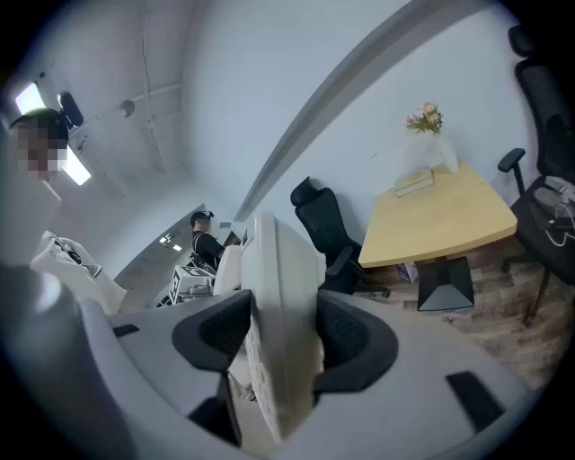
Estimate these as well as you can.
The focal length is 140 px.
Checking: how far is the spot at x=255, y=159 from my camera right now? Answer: 1.14 metres
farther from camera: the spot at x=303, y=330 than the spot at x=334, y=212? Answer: no
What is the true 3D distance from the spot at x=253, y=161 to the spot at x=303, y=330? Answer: 1.33 metres
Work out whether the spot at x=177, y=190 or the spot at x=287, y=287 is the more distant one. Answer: the spot at x=177, y=190
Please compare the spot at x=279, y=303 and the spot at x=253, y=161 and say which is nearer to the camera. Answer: the spot at x=279, y=303
